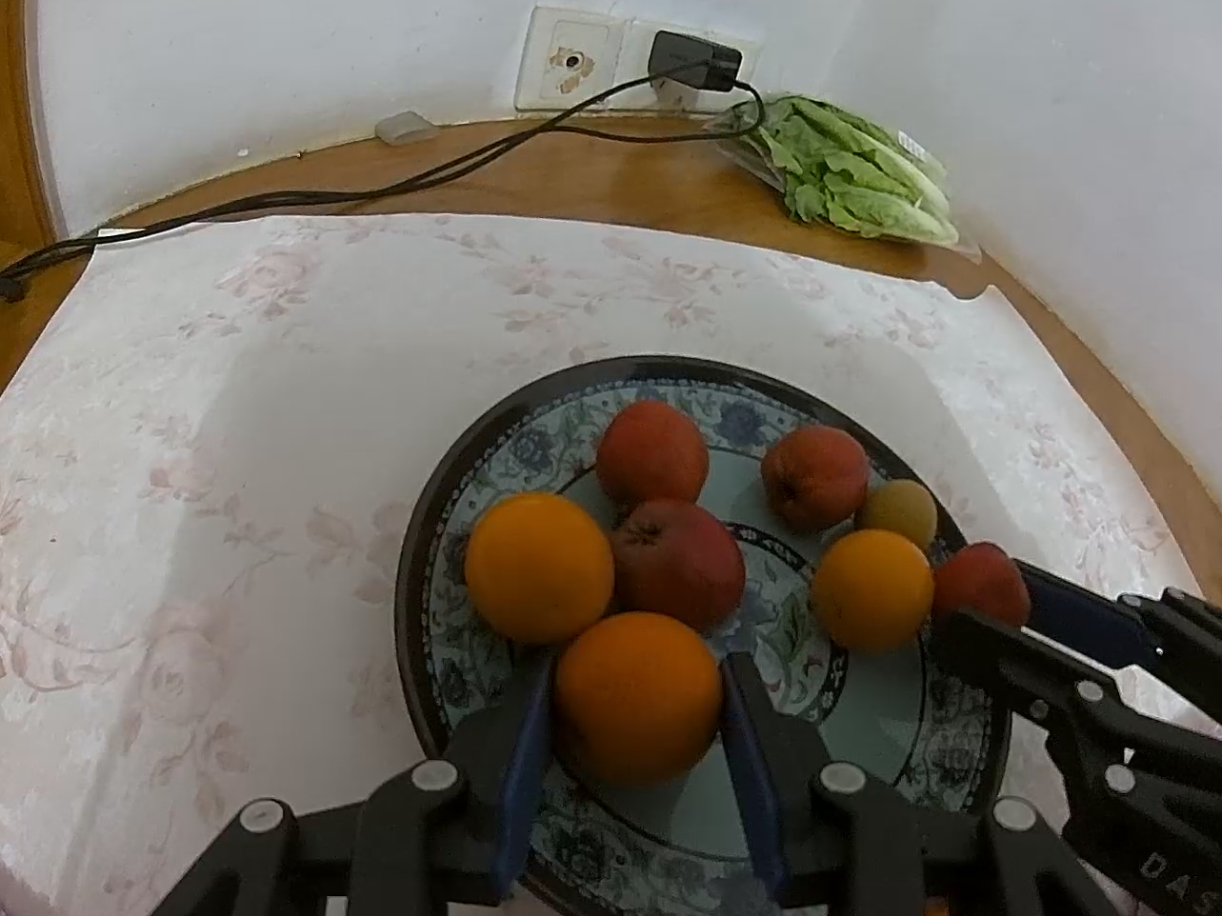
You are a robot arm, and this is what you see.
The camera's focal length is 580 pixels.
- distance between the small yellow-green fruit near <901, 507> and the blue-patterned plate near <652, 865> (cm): 12
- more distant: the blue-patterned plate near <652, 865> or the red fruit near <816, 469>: red fruit
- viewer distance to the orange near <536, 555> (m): 0.11
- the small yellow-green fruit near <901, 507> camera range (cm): 16
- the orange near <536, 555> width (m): 0.03
